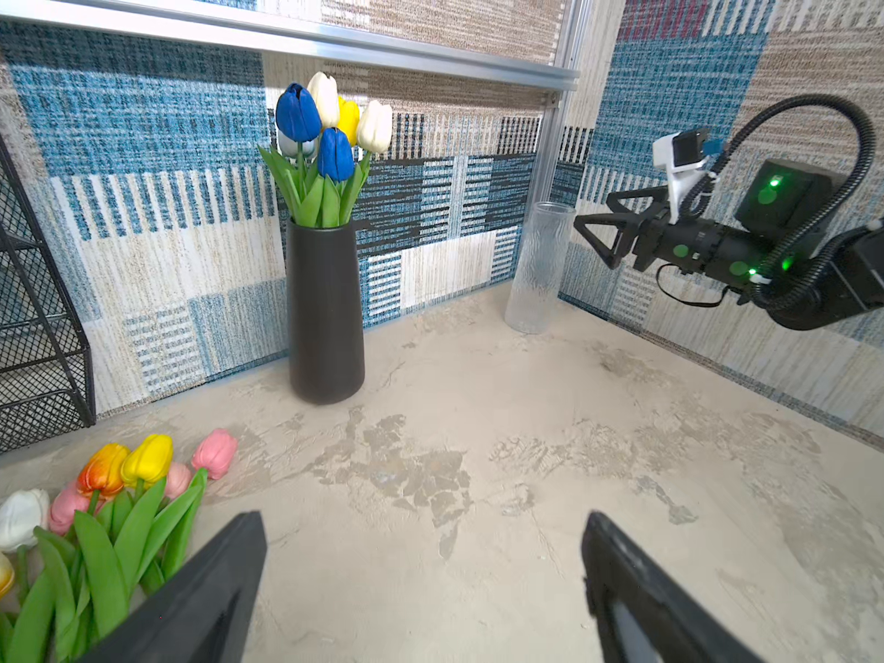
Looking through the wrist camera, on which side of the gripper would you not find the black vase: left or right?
right
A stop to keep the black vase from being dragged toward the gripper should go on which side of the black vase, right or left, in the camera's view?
right
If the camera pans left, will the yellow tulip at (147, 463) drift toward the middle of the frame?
yes
